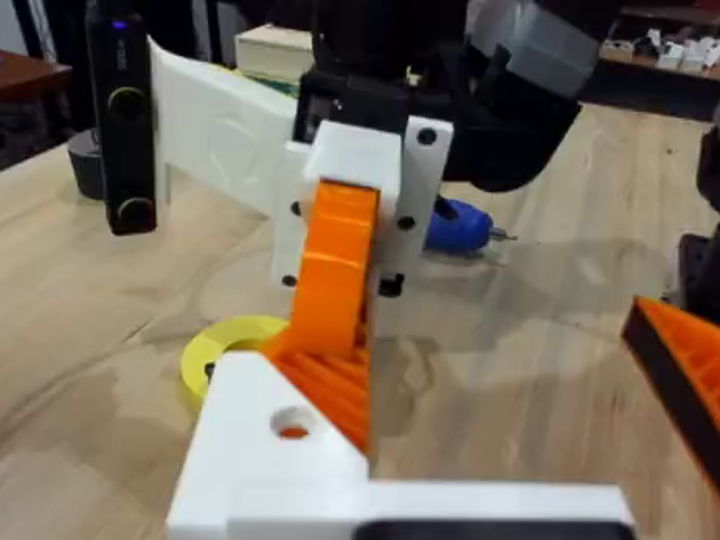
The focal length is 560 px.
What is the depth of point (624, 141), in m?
0.776
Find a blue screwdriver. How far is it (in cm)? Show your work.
Pixel: (464, 231)
Endpoints: (468, 253), (476, 209)
Apparent size = √((476 - 468)² + (253 - 209)²) = 45 px
Actual size ≈ 4.0 cm
Depth = focal length · actual size / apparent size = 560 · 4.0 / 45 = 49.8 cm
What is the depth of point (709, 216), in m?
0.609
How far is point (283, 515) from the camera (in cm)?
10.3
